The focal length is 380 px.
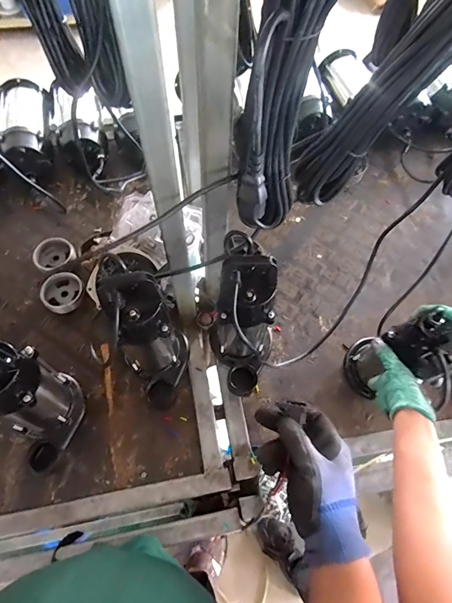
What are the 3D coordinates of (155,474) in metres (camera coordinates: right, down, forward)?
(-0.127, 0.312, 0.685)

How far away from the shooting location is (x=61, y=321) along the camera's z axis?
0.82 m

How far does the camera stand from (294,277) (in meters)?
0.89

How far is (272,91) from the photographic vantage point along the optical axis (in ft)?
1.13

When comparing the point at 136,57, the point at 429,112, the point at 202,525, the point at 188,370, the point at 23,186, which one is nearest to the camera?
the point at 136,57

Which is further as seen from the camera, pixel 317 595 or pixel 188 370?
pixel 188 370

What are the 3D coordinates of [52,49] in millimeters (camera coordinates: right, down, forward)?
(-264, -385, 581)

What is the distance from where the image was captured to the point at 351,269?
905mm

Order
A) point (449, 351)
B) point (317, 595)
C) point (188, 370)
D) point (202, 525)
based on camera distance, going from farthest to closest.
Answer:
point (188, 370), point (202, 525), point (449, 351), point (317, 595)

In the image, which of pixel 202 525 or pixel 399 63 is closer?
pixel 399 63

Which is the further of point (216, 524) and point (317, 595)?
point (216, 524)

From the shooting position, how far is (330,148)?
44.9 centimetres

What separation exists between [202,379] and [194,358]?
48 millimetres

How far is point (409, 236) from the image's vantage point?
965 millimetres

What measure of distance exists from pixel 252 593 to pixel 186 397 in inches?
36.80

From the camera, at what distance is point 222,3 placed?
13.11 inches

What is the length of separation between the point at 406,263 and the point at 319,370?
0.36m

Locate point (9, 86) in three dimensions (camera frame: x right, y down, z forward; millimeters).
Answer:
(-559, -555, 984)

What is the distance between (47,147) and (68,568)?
0.90 meters

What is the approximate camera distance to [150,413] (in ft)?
2.40

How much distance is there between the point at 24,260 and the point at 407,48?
2.751 ft

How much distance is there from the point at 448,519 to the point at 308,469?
46.0cm

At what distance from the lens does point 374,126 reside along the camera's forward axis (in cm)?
40.9
